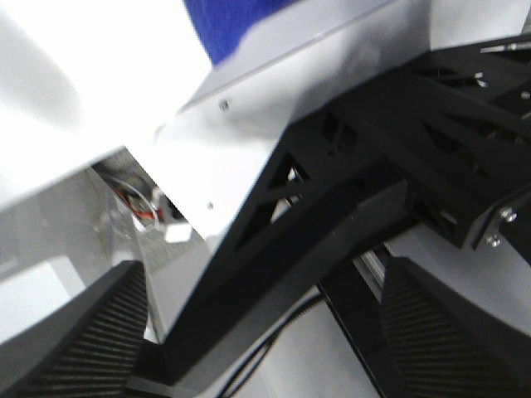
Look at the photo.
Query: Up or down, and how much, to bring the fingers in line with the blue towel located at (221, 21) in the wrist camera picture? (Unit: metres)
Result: up by 0.074
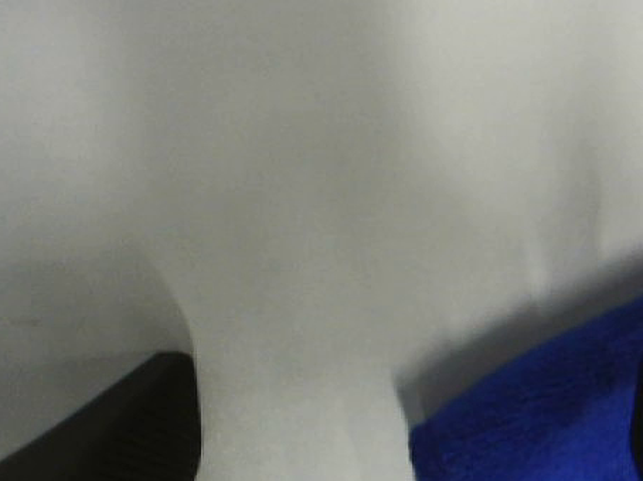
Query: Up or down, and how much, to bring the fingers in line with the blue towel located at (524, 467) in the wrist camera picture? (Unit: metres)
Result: down by 0.025
